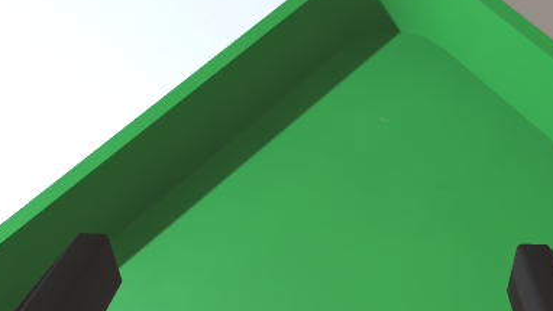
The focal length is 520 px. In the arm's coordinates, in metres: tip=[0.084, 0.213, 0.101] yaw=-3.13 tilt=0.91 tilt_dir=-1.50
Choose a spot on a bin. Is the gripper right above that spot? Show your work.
Bin: at (365, 268)
Where the gripper would land if lowered vertically: (354, 305)
Gap right in the picture ≈ 0.003 m
Gap up in the picture ≈ 0.015 m
Picture right, in the arm's axes = (cos(yaw), sin(yaw)) = (cos(-3.13), sin(-3.13)) = (-1.000, -0.012)
Picture up, in the arm's axes = (-sin(yaw), cos(yaw)) = (0.012, -1.000)
Move = gap right × picture right + gap up × picture up = 0.003 × (-1.000, -0.012) + 0.015 × (0.012, -1.000) = (-0.003, -0.015) m
New position = tip + move = (0.084, 0.213) + (-0.003, -0.015) = (0.081, 0.198) m
Length of the move = √((-0.003)² + (-0.015)²) = 0.015 m
Lined up (within 0.02 m)? 0.015 < 0.02, so yes
